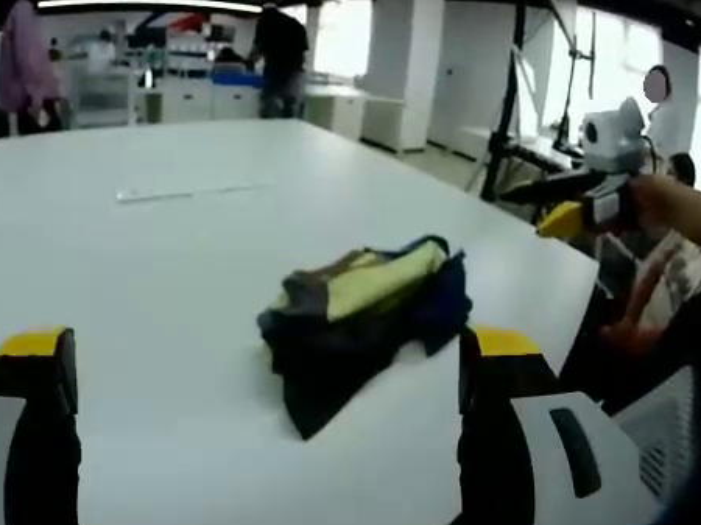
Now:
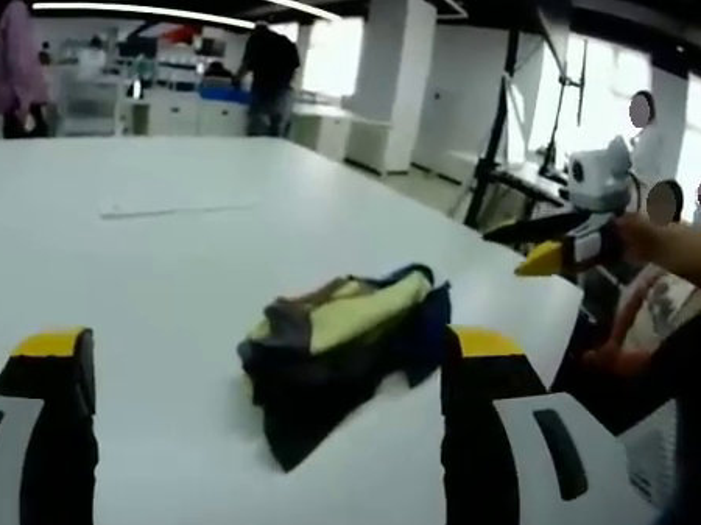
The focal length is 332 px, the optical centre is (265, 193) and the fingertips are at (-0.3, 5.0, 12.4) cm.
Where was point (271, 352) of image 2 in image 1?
[290, 321]
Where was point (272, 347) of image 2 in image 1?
[291, 315]
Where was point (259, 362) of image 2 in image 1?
[278, 330]
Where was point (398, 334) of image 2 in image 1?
[414, 301]
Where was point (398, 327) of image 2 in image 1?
[413, 295]
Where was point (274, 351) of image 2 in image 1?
[293, 319]
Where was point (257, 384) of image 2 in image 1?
[276, 352]
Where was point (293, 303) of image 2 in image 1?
[311, 274]
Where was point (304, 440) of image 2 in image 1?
[323, 408]
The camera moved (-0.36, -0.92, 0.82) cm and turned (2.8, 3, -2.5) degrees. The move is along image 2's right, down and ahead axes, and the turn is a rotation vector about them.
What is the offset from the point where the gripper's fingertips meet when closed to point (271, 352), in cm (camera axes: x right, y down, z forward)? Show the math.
In image 1: (290, 321)
Lens distortion: too large to triangulate
Estimated depth ≈ 22.4 cm
Right of the camera ≈ 0.5 cm
Down from the camera ≈ 11.8 cm
From the fingertips = (right, down, depth) - fingertips = (0.5, 11.8, 22.4) - (-0.3, 5.0, 12.4) = (0.8, 6.8, 10.0) cm
Between the fingers? no
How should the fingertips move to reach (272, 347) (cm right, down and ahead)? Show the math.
In image 1: (291, 315)
Lens distortion: too large to triangulate
Estimated depth ≈ 22.6 cm
Right of the camera ≈ 0.5 cm
Down from the camera ≈ 11.4 cm
From the fingertips = (right, down, depth) - fingertips = (0.5, 11.4, 22.6) - (-0.3, 5.0, 12.4) = (0.8, 6.4, 10.2) cm
Between the fingers? no
